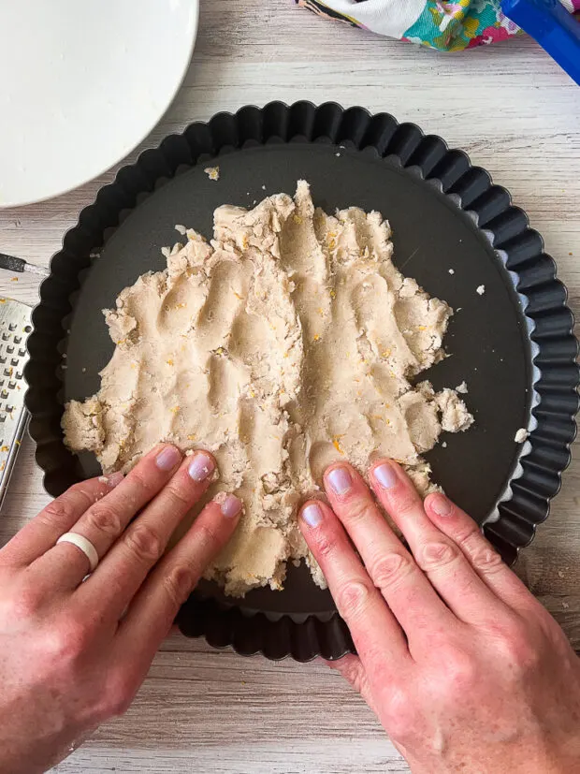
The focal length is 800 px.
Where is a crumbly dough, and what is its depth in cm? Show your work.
Pixel: (273, 369)
Endpoints: (105, 470), (411, 279)
Apparent span = sqrt((411 - 105)**2 + (470 - 279)**2) = 361 px
Real span ~ 17.5 cm
Distance = focal length * real span / apparent span = 800 * 17.5 / 361 = 38.8 cm
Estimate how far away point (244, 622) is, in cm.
38.7
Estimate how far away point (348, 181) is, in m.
0.41
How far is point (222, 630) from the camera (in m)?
0.38
